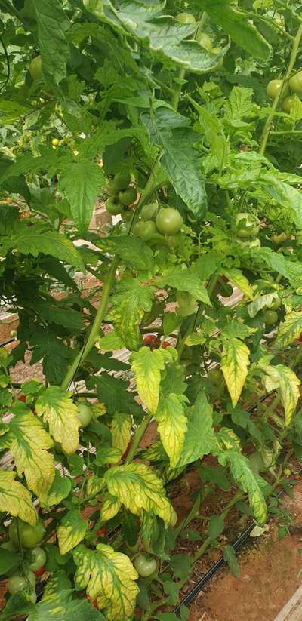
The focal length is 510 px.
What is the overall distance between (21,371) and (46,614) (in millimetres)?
2016

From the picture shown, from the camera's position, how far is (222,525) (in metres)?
1.51

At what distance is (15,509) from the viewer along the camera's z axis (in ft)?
2.74

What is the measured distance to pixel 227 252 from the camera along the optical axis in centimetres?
106

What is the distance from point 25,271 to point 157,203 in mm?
324

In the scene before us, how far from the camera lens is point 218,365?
165cm

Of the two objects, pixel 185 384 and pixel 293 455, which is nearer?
pixel 185 384

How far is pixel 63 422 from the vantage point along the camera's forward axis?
2.92 feet

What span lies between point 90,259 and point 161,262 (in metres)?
0.15

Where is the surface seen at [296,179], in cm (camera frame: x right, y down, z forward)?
(22, -20, 77)

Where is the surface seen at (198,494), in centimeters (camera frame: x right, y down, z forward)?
(15, 60, 165)

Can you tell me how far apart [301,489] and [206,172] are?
1.68 metres

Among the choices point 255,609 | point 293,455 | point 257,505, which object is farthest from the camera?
point 293,455

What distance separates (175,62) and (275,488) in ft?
6.47

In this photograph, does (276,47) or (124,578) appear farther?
(276,47)

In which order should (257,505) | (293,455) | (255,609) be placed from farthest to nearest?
1. (293,455)
2. (255,609)
3. (257,505)

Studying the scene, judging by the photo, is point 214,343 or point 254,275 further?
point 254,275

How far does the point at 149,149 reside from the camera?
0.87m

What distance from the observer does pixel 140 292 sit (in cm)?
95

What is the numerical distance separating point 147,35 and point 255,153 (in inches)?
17.2

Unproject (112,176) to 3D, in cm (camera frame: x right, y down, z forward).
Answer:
(-10, -33, 125)

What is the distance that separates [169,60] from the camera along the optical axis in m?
0.38

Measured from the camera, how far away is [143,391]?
90cm
